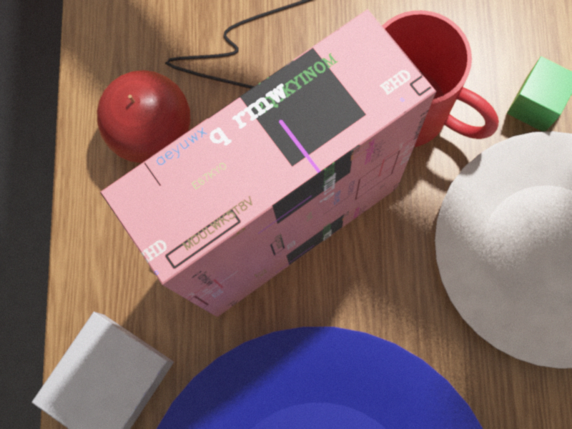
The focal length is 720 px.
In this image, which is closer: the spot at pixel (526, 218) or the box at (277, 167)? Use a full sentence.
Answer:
Looking at the spot at pixel (526, 218) and the box at (277, 167), the camera sits closer to the box at (277, 167).
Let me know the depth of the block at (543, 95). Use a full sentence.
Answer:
The block at (543, 95) appears at a camera distance of 21.7 inches.
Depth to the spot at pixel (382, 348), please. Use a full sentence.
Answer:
The camera is separated from the spot at pixel (382, 348) by 21.2 inches.
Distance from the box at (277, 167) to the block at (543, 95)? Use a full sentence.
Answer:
The distance separating the block at (543, 95) and the box at (277, 167) is roughly 10.7 inches.
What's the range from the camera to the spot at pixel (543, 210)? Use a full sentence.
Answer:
In this image, the depth of the spot at pixel (543, 210) is roughly 22.5 inches.
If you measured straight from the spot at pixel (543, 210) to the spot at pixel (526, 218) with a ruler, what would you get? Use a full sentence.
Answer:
A straight line from the spot at pixel (543, 210) to the spot at pixel (526, 218) would be 0.6 inches long.
